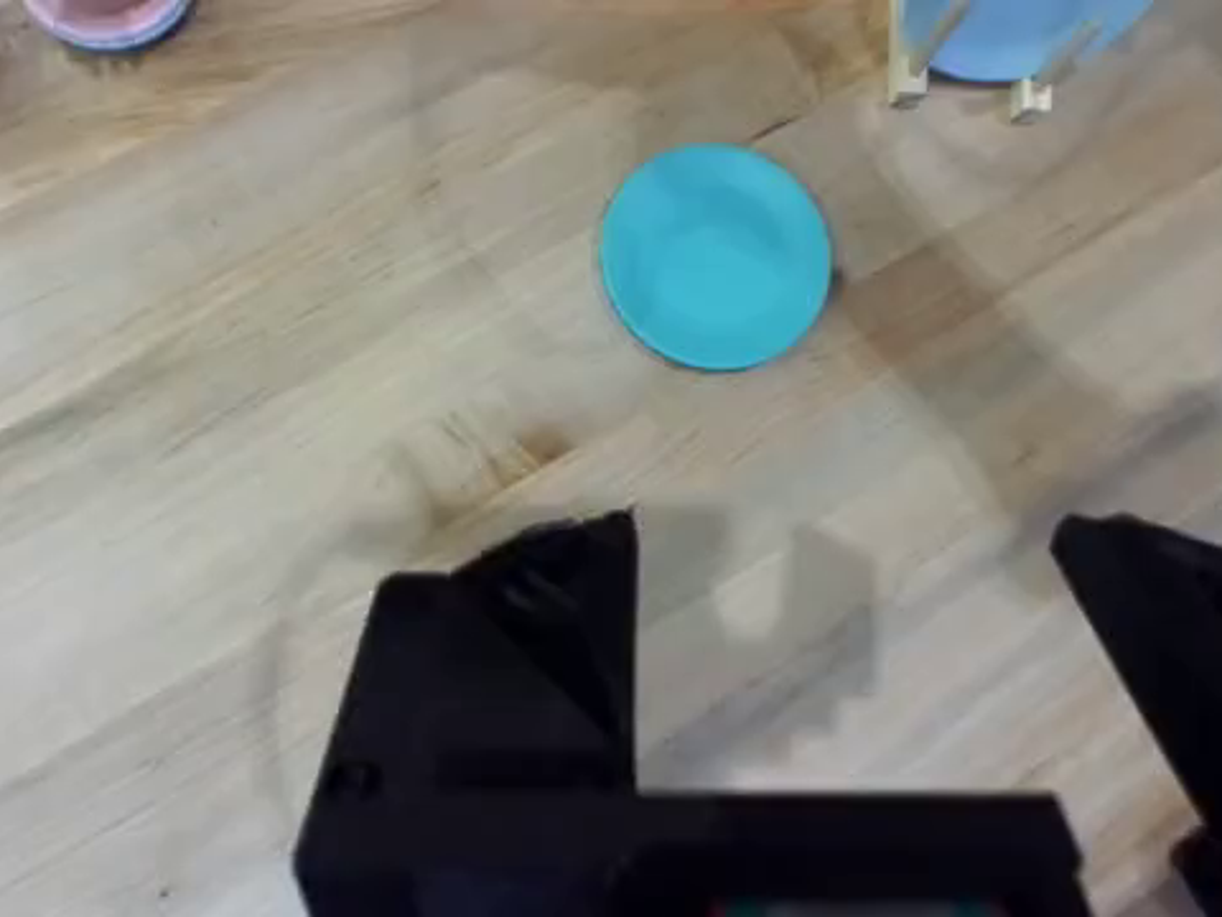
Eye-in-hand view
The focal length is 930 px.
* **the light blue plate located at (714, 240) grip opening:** 0.115 meters
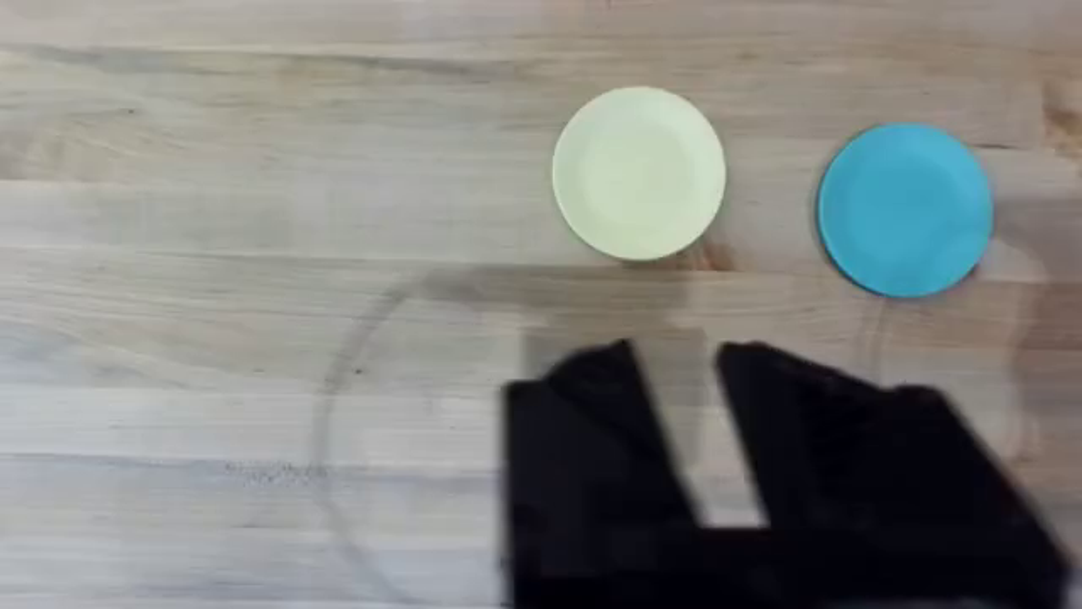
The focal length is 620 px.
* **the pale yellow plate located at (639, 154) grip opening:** 0.116 meters
